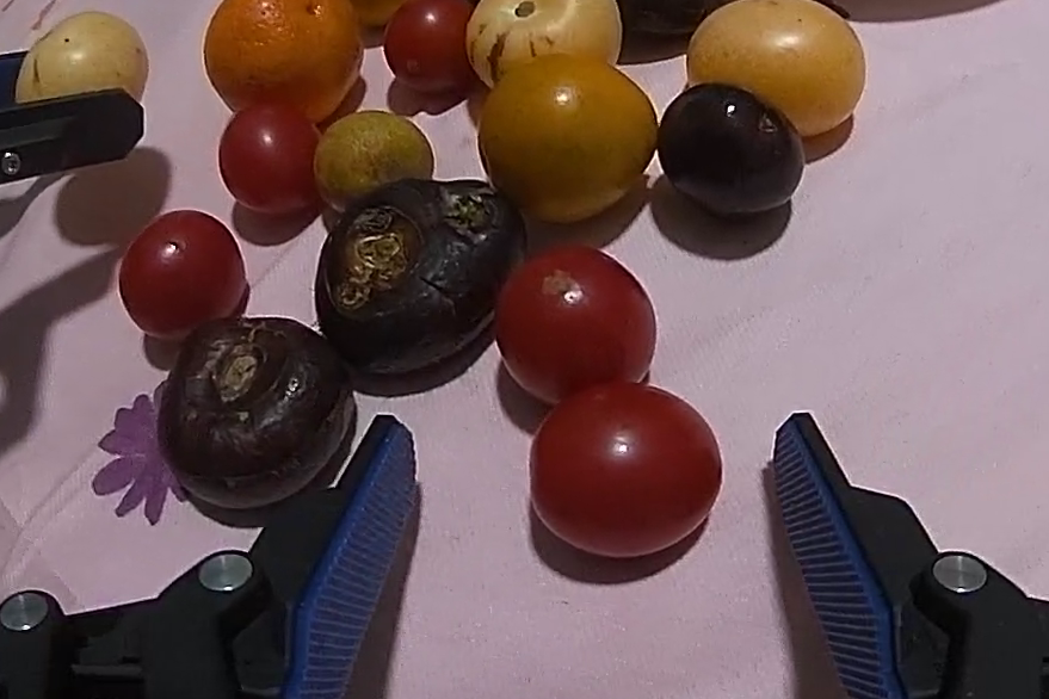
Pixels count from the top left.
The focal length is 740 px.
When pixel columns are numbered from the left, which object has the smaller column index, the tomato at (628, 471) or the orange at (283, 35)?
[1] the tomato
[2] the orange
[2] the orange
If both were identical tools, which would look smaller to this wrist camera, the orange at (283, 35) or the tomato at (628, 471)?
[1] the tomato
[2] the orange
[2] the orange
If the arm must grab whichever item is horizontally nearer the right edge of the image, which does it take, the tomato at (628, 471) or the orange at (283, 35)?
[1] the orange
[2] the tomato
[2] the tomato
If the orange at (283, 35) is ranked as more distant from the camera than the tomato at (628, 471), is that ranking wrong or correct?
[1] wrong
[2] correct
[2] correct
